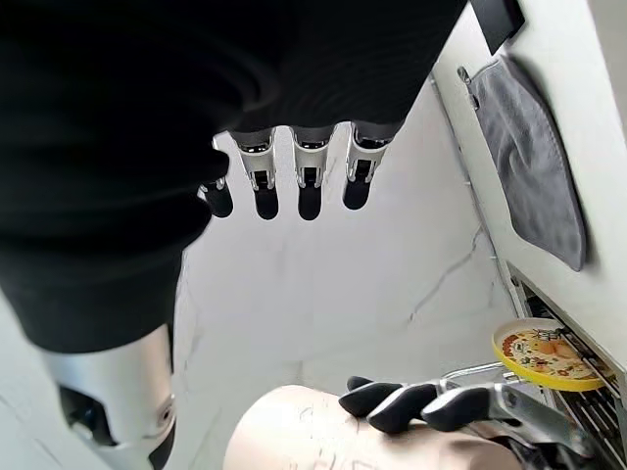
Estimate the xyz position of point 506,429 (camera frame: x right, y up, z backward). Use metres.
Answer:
(0.123, -0.106, -0.183)

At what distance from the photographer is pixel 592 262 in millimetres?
395

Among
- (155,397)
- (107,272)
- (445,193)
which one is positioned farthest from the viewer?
(445,193)

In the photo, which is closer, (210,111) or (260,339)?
(210,111)

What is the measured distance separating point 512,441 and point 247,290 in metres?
0.687

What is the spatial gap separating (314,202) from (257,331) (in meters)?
0.682

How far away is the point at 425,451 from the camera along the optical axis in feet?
0.578

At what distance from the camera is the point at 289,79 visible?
0.075 m

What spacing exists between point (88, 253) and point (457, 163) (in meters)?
0.865

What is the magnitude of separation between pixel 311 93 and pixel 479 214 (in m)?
0.835

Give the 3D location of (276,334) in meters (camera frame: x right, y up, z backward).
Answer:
(-0.058, -0.223, -0.824)

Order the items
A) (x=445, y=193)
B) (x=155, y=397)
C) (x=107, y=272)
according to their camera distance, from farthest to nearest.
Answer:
(x=445, y=193) → (x=155, y=397) → (x=107, y=272)

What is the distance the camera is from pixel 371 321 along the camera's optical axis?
81.2 centimetres

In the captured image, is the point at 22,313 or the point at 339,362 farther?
the point at 339,362

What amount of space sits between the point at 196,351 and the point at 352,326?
16.66 inches

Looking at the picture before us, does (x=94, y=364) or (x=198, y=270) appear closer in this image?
(x=94, y=364)

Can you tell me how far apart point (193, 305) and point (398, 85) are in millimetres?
825

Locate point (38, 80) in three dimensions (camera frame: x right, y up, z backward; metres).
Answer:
(-0.034, 0.022, -0.040)

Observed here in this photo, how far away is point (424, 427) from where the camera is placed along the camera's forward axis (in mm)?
188

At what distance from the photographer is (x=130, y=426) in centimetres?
8.6

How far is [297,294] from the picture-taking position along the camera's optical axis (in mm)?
814

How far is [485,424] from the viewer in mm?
182

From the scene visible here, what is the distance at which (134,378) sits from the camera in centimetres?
7.0
